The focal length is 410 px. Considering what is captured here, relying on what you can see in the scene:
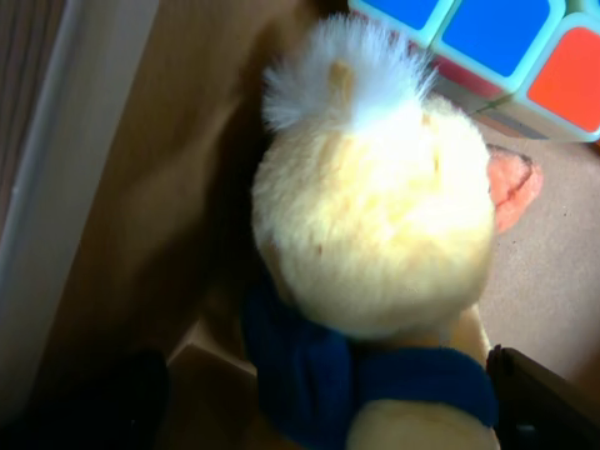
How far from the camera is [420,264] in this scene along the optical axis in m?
0.076

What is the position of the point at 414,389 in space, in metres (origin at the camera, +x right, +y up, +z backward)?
(0.020, -0.029, -0.071)

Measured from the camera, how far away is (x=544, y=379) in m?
0.070

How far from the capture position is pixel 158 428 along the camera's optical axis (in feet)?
0.324

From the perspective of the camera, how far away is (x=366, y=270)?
0.076m

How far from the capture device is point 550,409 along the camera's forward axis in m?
0.064

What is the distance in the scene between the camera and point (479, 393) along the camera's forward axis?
0.071m

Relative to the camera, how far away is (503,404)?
82 mm

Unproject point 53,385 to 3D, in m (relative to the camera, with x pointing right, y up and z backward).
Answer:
(-0.043, -0.028, -0.073)

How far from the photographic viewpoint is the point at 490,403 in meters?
0.071

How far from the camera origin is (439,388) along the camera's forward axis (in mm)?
70
